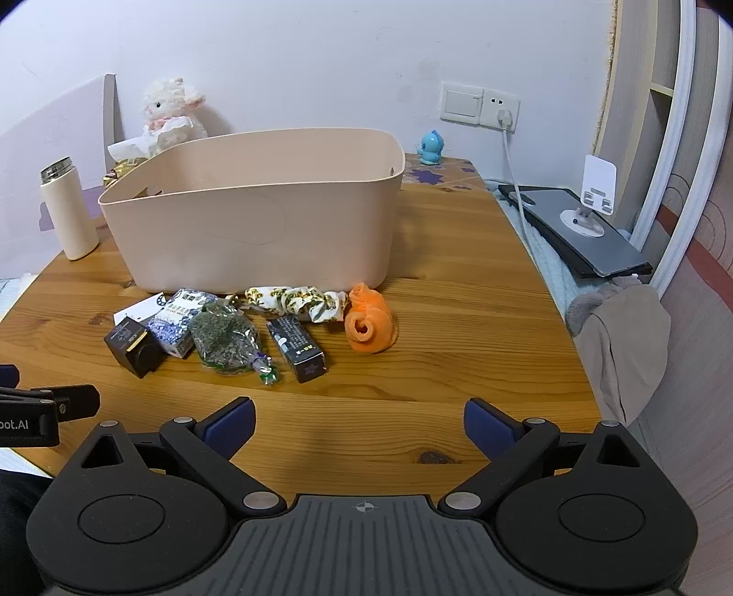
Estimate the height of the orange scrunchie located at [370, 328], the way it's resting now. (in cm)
3.1 cm
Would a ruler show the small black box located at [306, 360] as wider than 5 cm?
no
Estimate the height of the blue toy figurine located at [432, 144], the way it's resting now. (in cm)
6.0 cm
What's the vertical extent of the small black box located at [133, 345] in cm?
3.2 cm
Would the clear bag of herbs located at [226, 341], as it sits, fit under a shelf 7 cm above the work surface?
yes
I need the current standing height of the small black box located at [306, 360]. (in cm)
2.4 cm
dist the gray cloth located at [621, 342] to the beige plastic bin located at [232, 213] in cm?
53.3 cm
